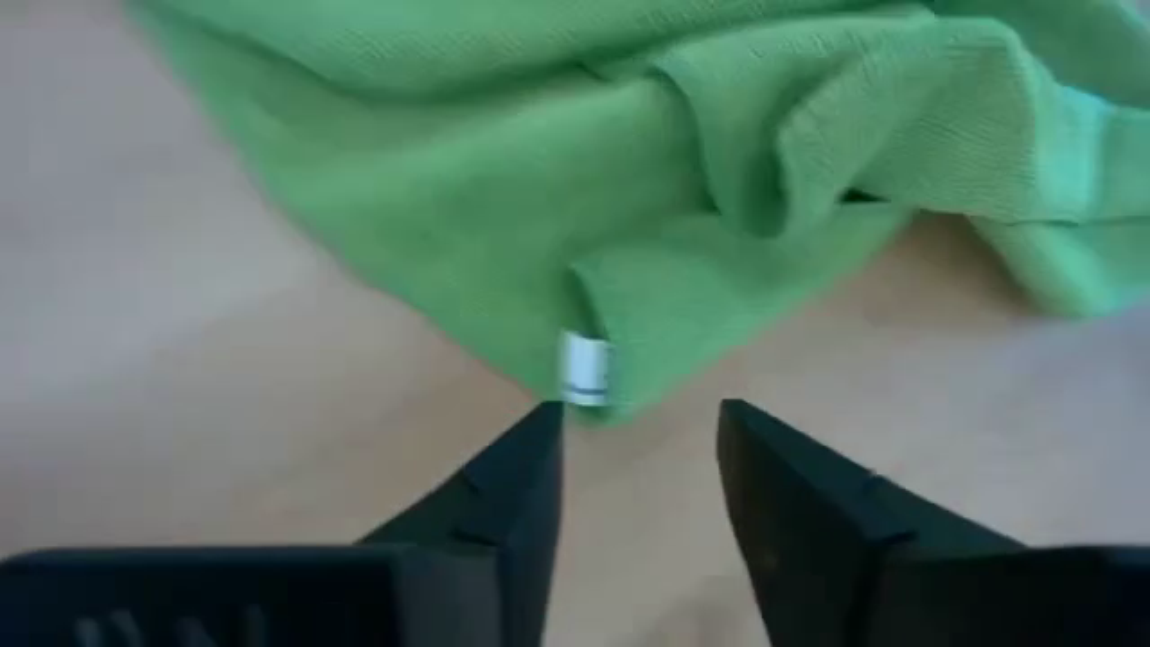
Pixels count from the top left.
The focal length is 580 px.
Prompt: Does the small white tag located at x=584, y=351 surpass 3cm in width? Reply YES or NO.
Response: NO

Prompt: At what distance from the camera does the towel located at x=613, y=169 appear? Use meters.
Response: approx. 0.16m

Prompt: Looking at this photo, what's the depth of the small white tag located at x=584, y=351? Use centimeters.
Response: approx. 16cm

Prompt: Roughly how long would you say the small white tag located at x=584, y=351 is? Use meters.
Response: approx. 0.02m

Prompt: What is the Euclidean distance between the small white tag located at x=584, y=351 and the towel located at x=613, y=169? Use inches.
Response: approx. 2in

